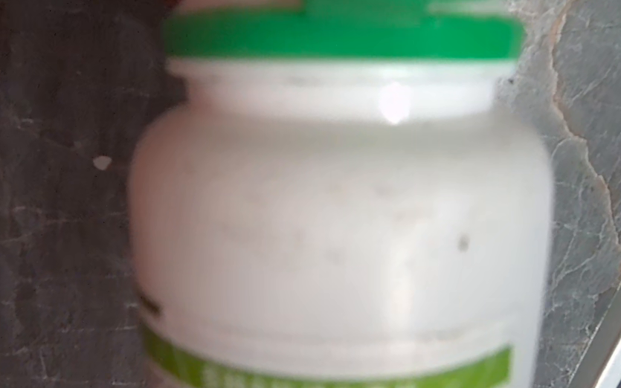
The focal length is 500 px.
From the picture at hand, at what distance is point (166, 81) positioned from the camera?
0.14 m

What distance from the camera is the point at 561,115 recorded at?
6.01 inches

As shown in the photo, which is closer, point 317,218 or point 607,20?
point 317,218

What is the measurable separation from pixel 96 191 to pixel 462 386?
13.0 cm

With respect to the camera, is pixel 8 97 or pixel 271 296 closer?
pixel 271 296

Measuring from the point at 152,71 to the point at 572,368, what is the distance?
6.70 inches

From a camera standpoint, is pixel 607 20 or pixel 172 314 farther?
pixel 607 20

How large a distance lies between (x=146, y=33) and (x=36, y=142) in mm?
43

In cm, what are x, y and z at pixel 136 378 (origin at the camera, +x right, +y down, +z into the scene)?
(-5.6, 5.6, 16.8)

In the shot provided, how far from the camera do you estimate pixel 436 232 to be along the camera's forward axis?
0.148ft

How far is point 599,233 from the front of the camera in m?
0.16

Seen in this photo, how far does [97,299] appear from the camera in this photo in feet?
0.53

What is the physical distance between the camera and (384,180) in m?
0.04

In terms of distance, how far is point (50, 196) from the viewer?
0.15m

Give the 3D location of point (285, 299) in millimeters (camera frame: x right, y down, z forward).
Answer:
(-2, 9, 45)

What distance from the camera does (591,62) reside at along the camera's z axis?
5.85 inches

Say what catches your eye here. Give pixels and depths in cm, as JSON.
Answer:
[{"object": "white bottle", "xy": [340, 284], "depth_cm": 4.4}]
